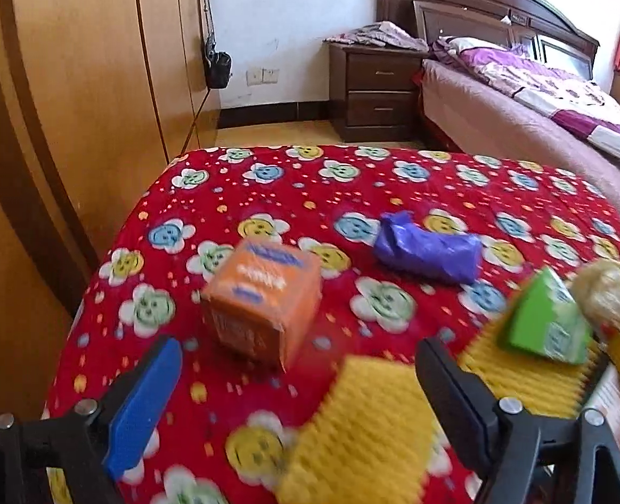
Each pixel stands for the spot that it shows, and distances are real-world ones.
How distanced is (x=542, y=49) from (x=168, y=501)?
2.715 meters

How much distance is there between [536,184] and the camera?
0.313 meters

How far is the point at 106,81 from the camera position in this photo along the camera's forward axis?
0.363 m

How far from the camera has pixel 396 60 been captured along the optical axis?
137.0 centimetres

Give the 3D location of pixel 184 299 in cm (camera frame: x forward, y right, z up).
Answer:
(19.7, -8.0, -3.0)

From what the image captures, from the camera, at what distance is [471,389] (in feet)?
0.249

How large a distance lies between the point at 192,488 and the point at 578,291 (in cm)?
26.6

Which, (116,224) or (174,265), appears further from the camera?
(116,224)

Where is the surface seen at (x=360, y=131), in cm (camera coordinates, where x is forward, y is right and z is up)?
(160.4, 26.3, 62.3)

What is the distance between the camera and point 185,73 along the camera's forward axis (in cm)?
85.1

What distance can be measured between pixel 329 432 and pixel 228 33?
6.105ft

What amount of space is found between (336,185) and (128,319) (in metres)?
0.207

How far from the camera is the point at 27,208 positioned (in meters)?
0.256

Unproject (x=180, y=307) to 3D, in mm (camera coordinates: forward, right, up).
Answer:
(193, -81, -35)

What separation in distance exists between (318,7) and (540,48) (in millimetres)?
1584

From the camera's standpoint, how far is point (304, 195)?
282 mm

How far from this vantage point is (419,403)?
13.3 centimetres

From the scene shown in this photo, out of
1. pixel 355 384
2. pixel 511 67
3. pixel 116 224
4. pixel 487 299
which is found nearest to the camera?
pixel 355 384

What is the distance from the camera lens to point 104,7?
1.013 feet

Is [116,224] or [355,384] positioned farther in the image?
[116,224]

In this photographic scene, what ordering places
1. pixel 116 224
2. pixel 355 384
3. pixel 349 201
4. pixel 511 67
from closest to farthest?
1. pixel 355 384
2. pixel 349 201
3. pixel 116 224
4. pixel 511 67

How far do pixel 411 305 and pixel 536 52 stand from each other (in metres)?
2.455

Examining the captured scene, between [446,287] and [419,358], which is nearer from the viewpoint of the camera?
[419,358]
